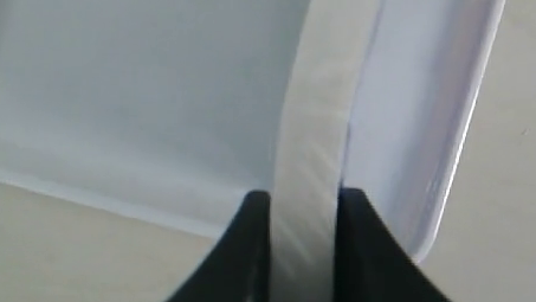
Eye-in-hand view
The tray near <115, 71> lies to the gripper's left.
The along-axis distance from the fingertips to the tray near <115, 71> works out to 0.17 meters.
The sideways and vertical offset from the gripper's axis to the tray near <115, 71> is 0.09 meters to the left and 0.03 meters down.
